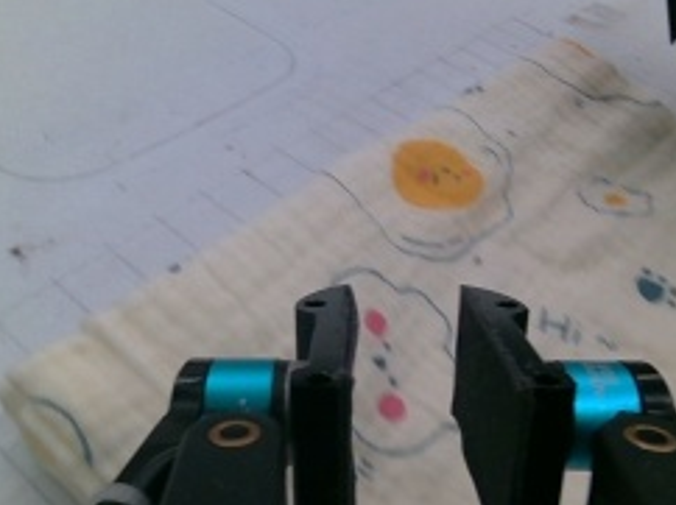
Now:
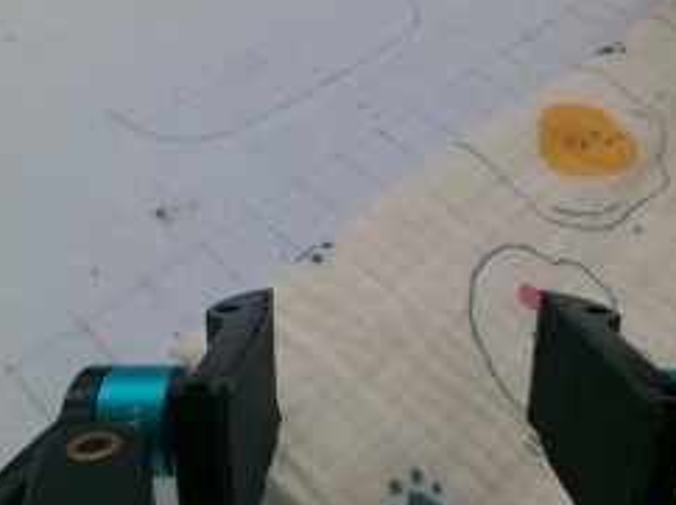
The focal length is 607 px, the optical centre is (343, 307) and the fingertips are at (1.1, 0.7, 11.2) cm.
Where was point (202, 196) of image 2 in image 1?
[61, 234]
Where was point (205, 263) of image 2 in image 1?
[57, 299]
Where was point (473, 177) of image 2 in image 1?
[331, 199]
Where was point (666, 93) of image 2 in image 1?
[517, 131]
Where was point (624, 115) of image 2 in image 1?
[474, 152]
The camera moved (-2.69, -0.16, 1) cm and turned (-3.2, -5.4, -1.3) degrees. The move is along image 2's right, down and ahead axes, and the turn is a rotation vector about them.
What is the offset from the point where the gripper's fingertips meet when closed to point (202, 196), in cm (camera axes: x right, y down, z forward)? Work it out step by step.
Same point in image 1: (61, 234)
Lens distortion: small
With the camera's turn undone = (61, 234) rotated by (3.2, 5.4, 1.3) degrees = (128, 197)
Parallax in x = 128 - 202 = -74 px
Pixels from centre = 128 - 343 = -215 px
Depth = (focal length * move right - pixels from centre * move ahead) / parallax = (607 * (-2.69) - (-215) * 1) / (-74) = (-1632.83 - (-215)) / (-74) = -1417.83 / (-74) = 19.2 cm
Right of the camera = (x - centre x) * depth / focal length = (202 - 343) * 19.2 / 607 = -4.5 cm
Down from the camera = (y - centre y) * depth / focal length = (196 - 307) * 19.2 / 607 = -3.5 cm
From the fingertips = (right, down, depth) - fingertips = (-4.5, -3.5, 19.2) - (1.1, 0.7, 11.2) = (-5.6, -4.2, 8.0) cm
Between the fingers? no
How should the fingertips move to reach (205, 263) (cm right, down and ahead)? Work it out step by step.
Same point in image 1: (57, 299)
Lens distortion: small
With the camera's turn undone = (57, 299) rotated by (3.2, 5.4, 1.3) degrees = (124, 260)
Parallax in x = 124 - 205 = -81 px
Pixels from centre = 124 - 343 = -219 px
Depth = (focal length * move right - pixels from centre * move ahead) / parallax = (607 * (-2.69) - (-219) * 1) / (-81) = (-1632.83 - (-219)) / (-81) = -1413.83 / (-81) = 17.5 cm
Right of the camera = (x - centre x) * depth / focal length = (205 - 343) * 17.5 / 607 = -4.0 cm
Down from the camera = (y - centre y) * depth / focal length = (263 - 307) * 17.5 / 607 = -1.3 cm
From the fingertips = (right, down, depth) - fingertips = (-4.0, -1.3, 17.5) - (1.1, 0.7, 11.2) = (-5.1, -2.0, 6.3) cm
Between the fingers? no
